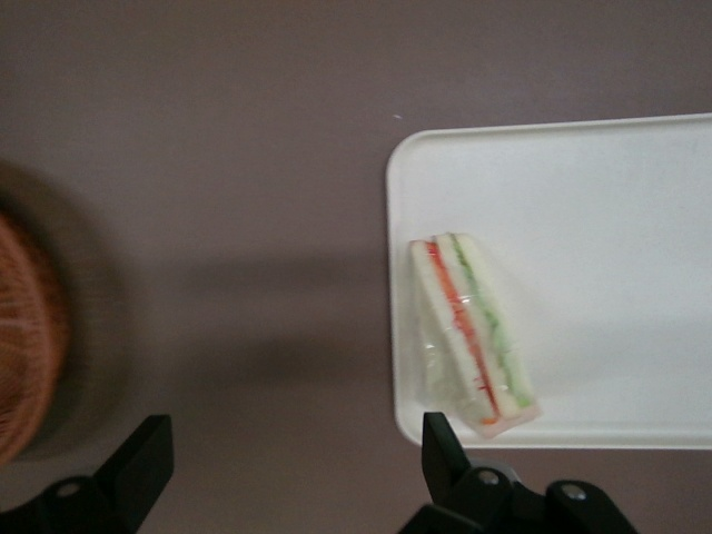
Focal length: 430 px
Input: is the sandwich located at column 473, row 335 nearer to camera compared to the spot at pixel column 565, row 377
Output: Yep
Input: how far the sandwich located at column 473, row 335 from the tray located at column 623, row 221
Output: Around 0.153 m
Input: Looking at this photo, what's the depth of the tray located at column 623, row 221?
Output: Around 0.334 m
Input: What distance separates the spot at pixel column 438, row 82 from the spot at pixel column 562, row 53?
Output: Around 0.092 m
